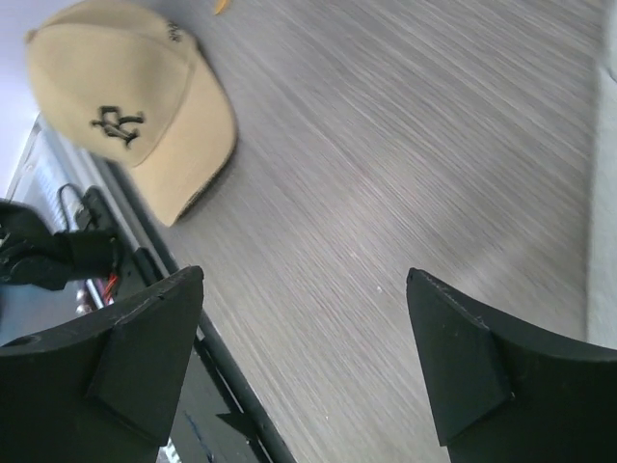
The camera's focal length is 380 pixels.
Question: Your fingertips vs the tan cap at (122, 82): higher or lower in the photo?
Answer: lower

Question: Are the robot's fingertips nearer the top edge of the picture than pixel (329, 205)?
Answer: no

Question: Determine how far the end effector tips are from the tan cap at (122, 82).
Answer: 32.0 centimeters

